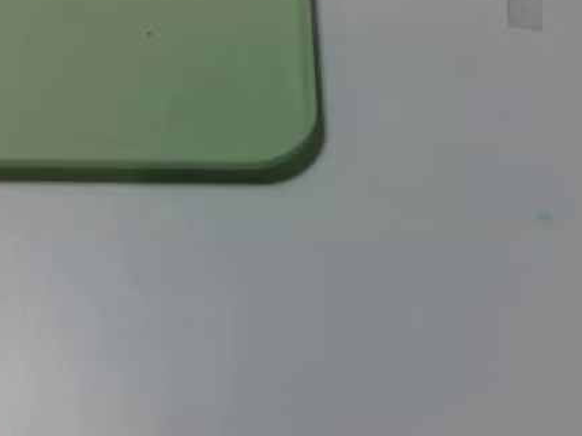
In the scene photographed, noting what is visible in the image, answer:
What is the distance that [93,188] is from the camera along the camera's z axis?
0.396 metres

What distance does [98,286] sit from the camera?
14.68 inches

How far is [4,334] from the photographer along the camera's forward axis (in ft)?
1.179

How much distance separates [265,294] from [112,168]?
0.316ft

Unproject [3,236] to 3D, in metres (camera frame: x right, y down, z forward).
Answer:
(-0.131, 0.008, 0.380)

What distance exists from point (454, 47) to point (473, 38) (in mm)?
13

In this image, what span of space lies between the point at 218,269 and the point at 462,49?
18.7 cm

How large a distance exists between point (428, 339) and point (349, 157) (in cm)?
10.1

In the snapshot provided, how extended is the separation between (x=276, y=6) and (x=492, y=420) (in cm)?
24.4

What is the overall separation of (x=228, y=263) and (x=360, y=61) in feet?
0.455

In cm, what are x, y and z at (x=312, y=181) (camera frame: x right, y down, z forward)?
(1.1, -1.8, 40.7)

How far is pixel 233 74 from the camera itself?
431 mm

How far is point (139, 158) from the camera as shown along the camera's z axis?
401mm

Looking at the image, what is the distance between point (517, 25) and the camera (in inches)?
18.29

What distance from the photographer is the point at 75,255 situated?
37.9 centimetres

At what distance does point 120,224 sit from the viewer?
0.388 meters

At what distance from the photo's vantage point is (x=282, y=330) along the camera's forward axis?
0.370 meters

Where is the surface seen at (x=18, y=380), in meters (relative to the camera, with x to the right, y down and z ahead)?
(-0.114, 0.068, 0.351)
